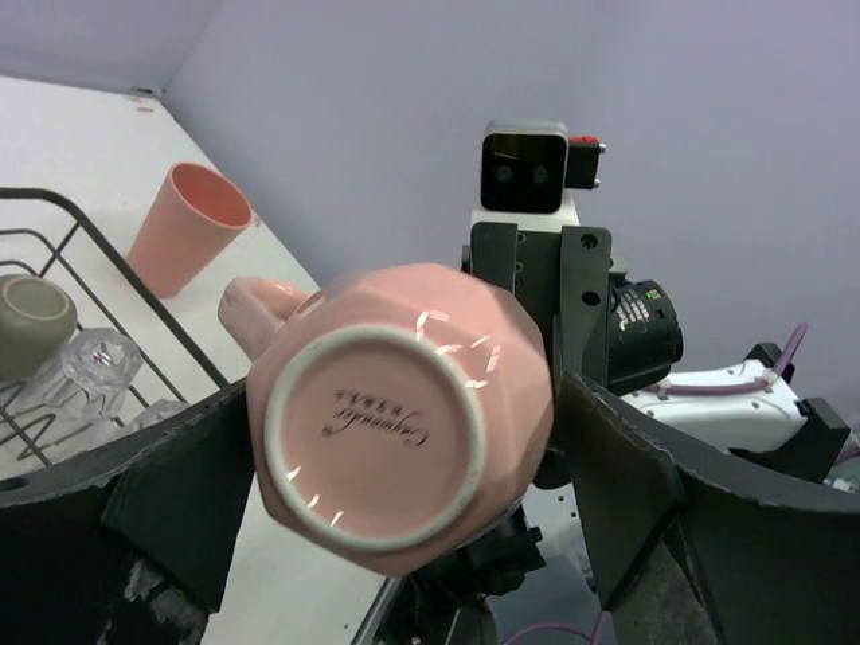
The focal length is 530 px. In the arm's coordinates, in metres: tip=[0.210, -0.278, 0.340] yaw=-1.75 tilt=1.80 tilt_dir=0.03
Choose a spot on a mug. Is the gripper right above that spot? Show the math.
Mug: pixel (403, 417)
Where the gripper would land: below the picture
Offset right in the picture ≈ -0.012 m
Offset up in the picture ≈ -0.023 m (measured parallel to the ground, though from here the point appears above the landing spot)
Picture right, in the arm's axes = (cos(yaw), sin(yaw)) = (cos(-1.75), sin(-1.75)) = (-0.178, -0.984)
Picture up, in the arm's axes = (-sin(yaw), cos(yaw)) = (0.984, -0.178)
Move = offset right · picture right + offset up · picture up = -0.012 · (-0.178, -0.984) + (-0.023) · (0.984, -0.178) = (-0.020, 0.016) m
Goal = tip + move = (0.210, -0.278) + (-0.020, 0.016) = (0.190, -0.262) m
Distance to move = √((-0.020)² + 0.016²) = 0.026 m
Lined up (within 0.02 m)? 0.026 ≥ 0.02, so no
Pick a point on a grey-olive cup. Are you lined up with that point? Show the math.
Grey-olive cup: pixel (30, 316)
Where the gripper would land: below the picture
Offset right in the picture ≈ -0.145 m
Offset up in the picture ≈ 0.197 m
Picture right, in the arm's axes = (cos(yaw), sin(yaw)) = (cos(-1.75), sin(-1.75)) = (-0.178, -0.984)
Picture up, in the arm's axes = (-sin(yaw), cos(yaw)) = (0.984, -0.178)
Move = offset right · picture right + offset up · picture up = -0.145 · (-0.178, -0.984) + 0.197 · (0.984, -0.178) = (0.220, 0.108) m
Goal = tip + move = (0.210, -0.278) + (0.220, 0.108) = (0.430, -0.170) m
Distance to move = √(0.220² + 0.108²) = 0.245 m
Lined up (within 0.02 m)? 0.245 ≥ 0.02, so no
